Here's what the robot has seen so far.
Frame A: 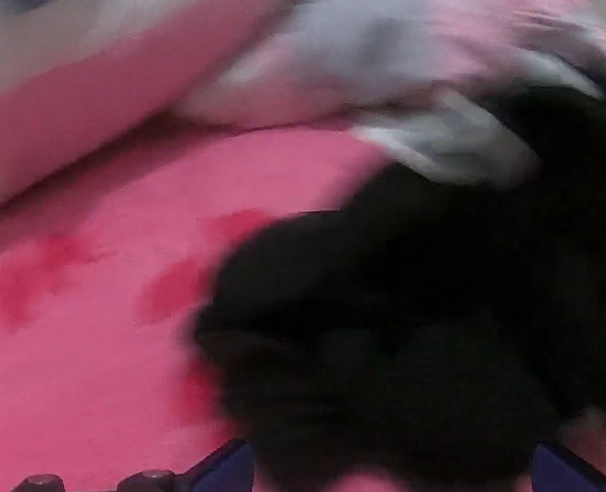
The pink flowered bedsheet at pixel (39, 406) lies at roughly 26.1 centimeters from the camera.
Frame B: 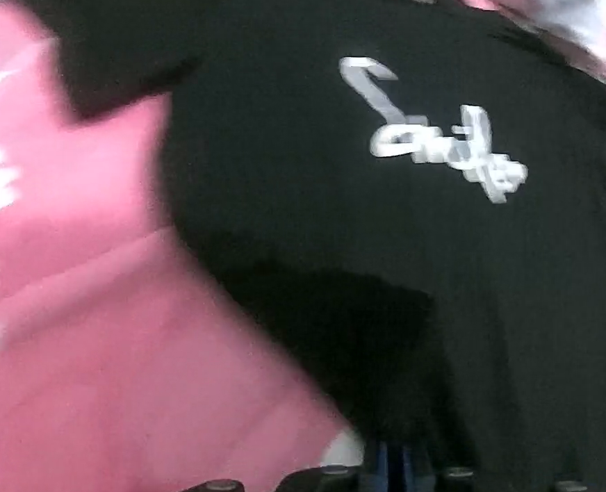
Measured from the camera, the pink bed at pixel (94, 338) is 20.7 centimeters away.
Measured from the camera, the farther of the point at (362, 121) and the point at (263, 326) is the point at (362, 121).
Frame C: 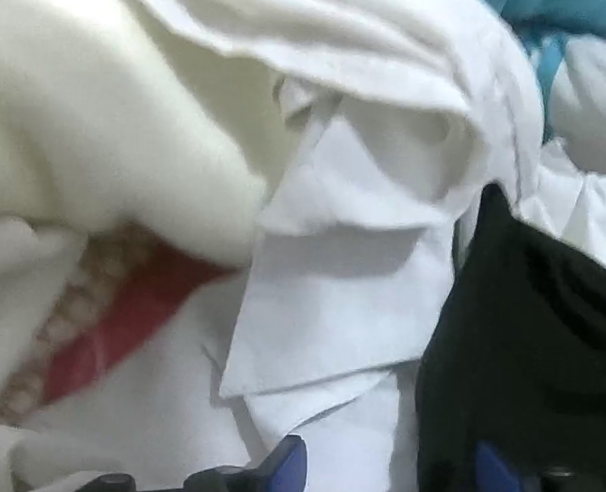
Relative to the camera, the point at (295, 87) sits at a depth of 18.1 centimeters.
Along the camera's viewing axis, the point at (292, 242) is 18.0 centimeters out.
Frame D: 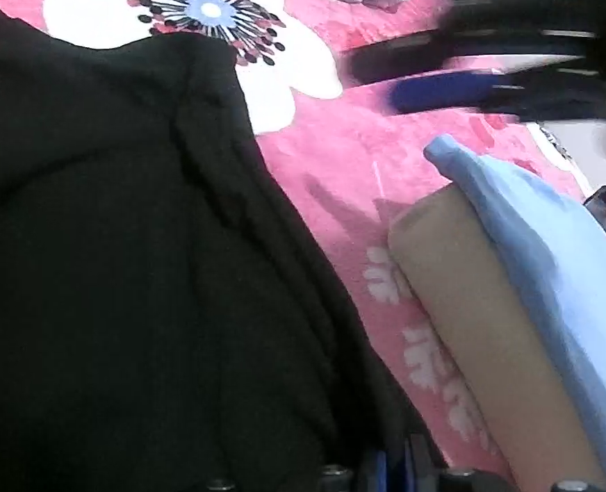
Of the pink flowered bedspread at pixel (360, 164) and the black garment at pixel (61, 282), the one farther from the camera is the pink flowered bedspread.
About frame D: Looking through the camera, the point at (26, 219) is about 15.2 centimeters away.
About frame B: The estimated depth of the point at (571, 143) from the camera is 46.8 centimeters.
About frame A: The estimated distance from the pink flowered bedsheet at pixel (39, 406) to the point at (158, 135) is 28.4 centimeters.
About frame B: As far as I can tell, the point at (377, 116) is 34.1 centimeters from the camera.
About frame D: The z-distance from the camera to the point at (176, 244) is 18.5 centimeters.
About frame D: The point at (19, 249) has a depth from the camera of 14.6 centimeters.
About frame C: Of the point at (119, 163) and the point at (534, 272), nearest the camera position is the point at (119, 163).
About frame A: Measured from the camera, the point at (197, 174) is 42.2 centimeters away.
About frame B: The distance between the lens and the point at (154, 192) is 24.9 centimeters.
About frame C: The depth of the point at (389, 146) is 17.7 centimeters.
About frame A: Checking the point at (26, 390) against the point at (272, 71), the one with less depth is the point at (26, 390).
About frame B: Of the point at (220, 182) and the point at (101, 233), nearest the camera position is the point at (101, 233).
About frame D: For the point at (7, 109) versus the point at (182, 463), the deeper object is the point at (7, 109).
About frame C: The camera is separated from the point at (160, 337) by 18.0 centimeters.
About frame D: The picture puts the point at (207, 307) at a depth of 18.3 centimeters.
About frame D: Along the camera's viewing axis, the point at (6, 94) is 17.1 centimeters out.
